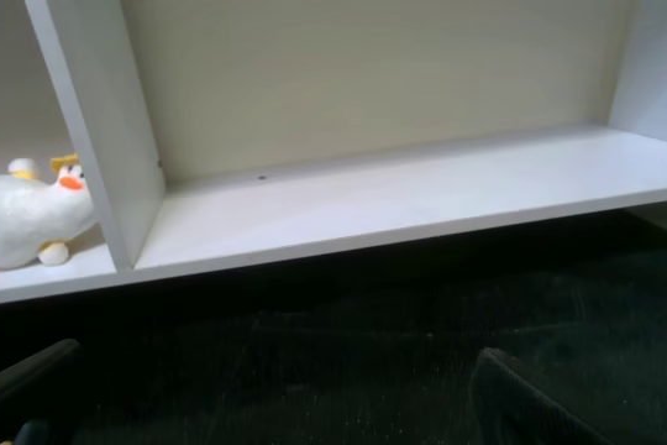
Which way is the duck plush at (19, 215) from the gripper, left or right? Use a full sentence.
The duck plush at (19, 215) is positioned to the gripper's left.
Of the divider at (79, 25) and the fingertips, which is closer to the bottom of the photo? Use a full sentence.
The fingertips are closer to the bottom edge than the divider at (79, 25).
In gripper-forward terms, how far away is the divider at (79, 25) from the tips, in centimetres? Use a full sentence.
Looking down the gripper's axis, the fingertips are behind the divider at (79, 25) by 21.9 centimetres.
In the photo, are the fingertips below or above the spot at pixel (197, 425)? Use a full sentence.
The fingertips appear above the spot at pixel (197, 425) in the photo.
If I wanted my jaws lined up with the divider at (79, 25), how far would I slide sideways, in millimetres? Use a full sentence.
For the fingers to line up with the divider at (79, 25), the hand should shift 136 millimetres left.
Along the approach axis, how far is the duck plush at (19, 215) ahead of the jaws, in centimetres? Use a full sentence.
The axial distance from the jaws to the duck plush at (19, 215) is 18.9 centimetres.
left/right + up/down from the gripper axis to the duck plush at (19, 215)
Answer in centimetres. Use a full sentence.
The in-plane displacement from the gripper axis to the duck plush at (19, 215) amounts to 19.7 centimetres left and 6.0 centimetres down.
